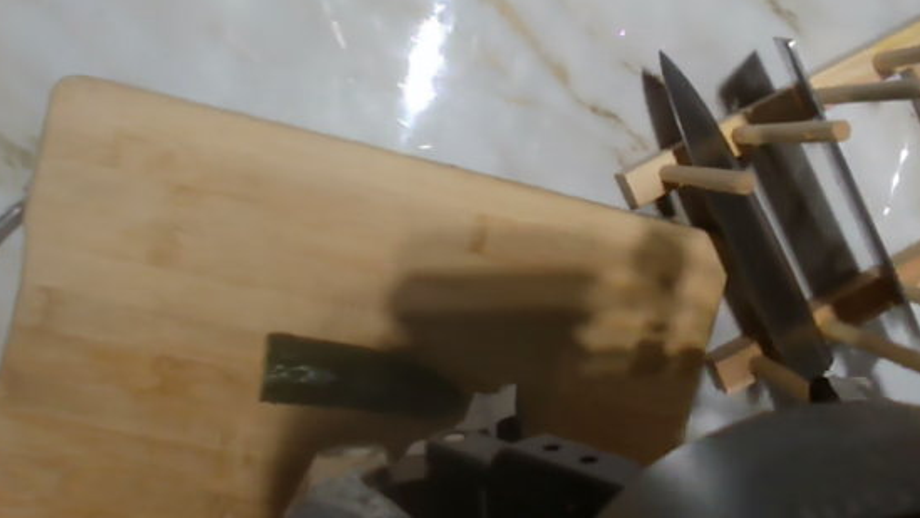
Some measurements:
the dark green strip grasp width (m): 0.03
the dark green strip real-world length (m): 0.09
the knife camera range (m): 0.38
